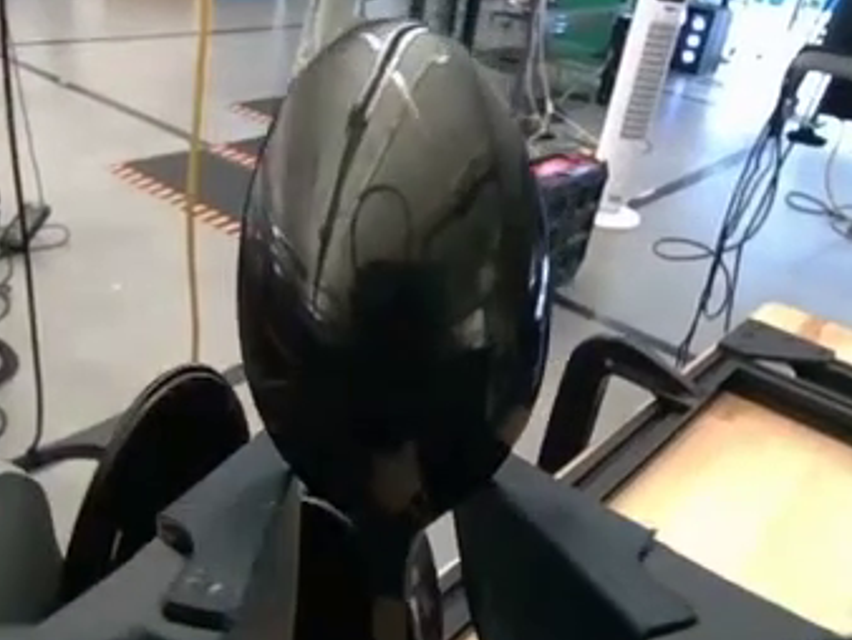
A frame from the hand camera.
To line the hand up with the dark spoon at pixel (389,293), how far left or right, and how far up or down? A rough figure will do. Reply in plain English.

Jog 0 centimeters to the left and 3 centimeters up.

